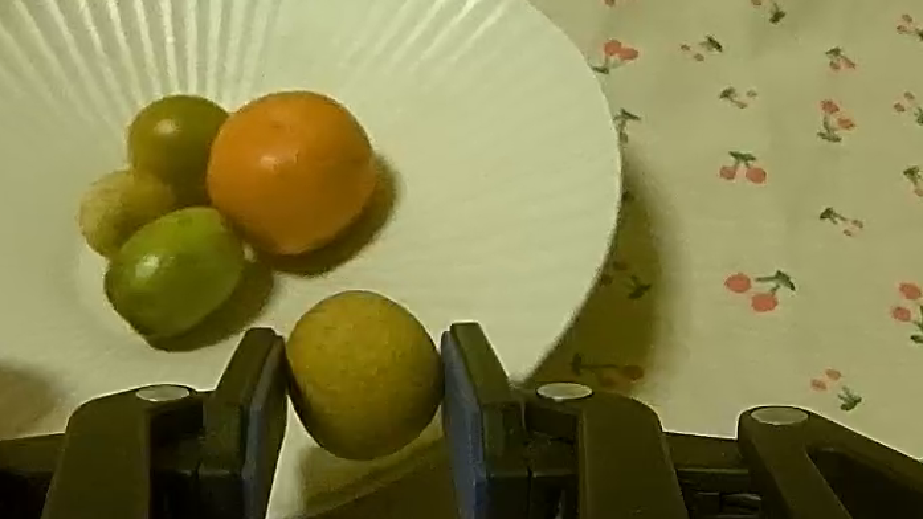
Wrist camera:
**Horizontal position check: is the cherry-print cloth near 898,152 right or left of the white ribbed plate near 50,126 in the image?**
right

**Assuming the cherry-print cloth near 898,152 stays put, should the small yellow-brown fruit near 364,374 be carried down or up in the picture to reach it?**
up

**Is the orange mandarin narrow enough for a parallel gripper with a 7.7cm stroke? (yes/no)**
yes

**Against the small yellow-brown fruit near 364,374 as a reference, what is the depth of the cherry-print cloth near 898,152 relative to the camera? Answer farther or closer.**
farther

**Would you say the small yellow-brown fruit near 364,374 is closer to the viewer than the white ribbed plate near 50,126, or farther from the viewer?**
closer

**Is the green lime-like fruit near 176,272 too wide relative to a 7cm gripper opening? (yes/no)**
no

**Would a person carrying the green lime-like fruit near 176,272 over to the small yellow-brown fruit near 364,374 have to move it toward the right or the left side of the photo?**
right

